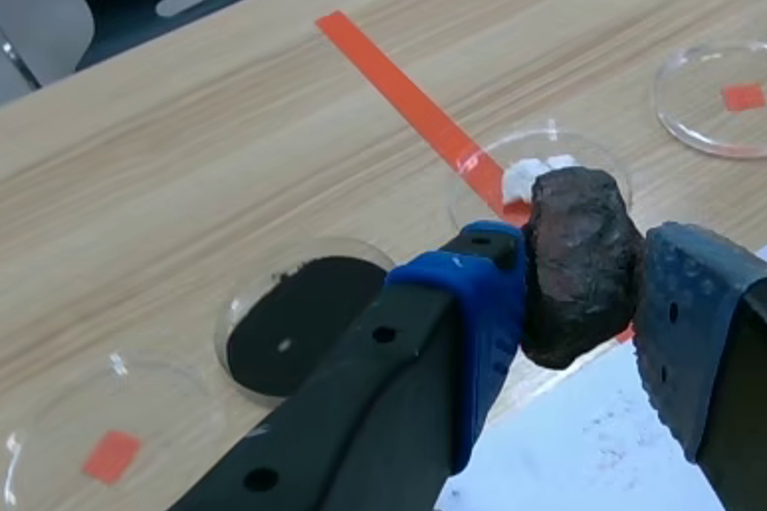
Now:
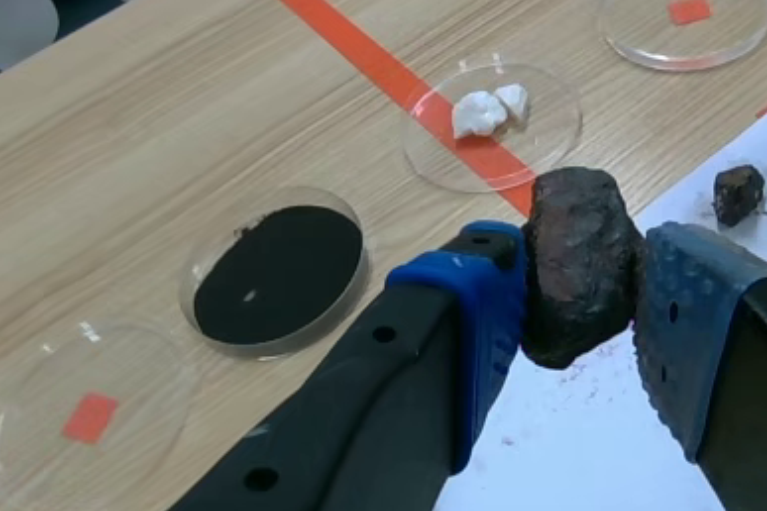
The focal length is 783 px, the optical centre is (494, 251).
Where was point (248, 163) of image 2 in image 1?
[291, 206]
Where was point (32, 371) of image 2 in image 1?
[55, 400]
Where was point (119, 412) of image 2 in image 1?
[143, 453]
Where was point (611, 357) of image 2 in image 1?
[652, 447]
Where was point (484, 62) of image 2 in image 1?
[536, 128]
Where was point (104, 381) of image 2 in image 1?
[128, 418]
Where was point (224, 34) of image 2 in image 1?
[275, 71]
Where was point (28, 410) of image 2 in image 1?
[48, 442]
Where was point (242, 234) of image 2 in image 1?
[280, 280]
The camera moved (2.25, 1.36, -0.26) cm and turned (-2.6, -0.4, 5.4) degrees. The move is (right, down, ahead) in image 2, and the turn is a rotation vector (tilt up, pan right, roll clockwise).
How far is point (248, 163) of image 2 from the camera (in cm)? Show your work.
Same point in image 1: (291, 206)
Lens distortion: small
Corrected for the turn = (291, 206) rotated by (2.6, 0.4, -5.4) degrees = (291, 190)
Shift in x = 291 - 248 = 43 px
Pixels from centre = 291 - 494 = -203 px
Depth = (focal length × move right - pixels from centre × move ahead) / shift = (783 × 2.25 - (-203) × (-0.26)) / 43 = (1761.75 - 52.78) / 43 = 1708.97 / 43 = 39.7 cm
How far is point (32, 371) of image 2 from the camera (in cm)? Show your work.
Same point in image 1: (55, 400)
Lens distortion: small
Corrected for the turn = (55, 400) rotated by (2.6, 0.4, -5.4) degrees = (80, 403)
Shift in x = 80 - 32 = 48 px
Pixels from centre = 80 - 494 = -414 px
Depth = (focal length × move right - pixels from centre × move ahead) / shift = (783 × 2.25 - (-414) × (-0.26)) / 48 = (1761.75 - 107.64) / 48 = 1654.11 / 48 = 34.5 cm
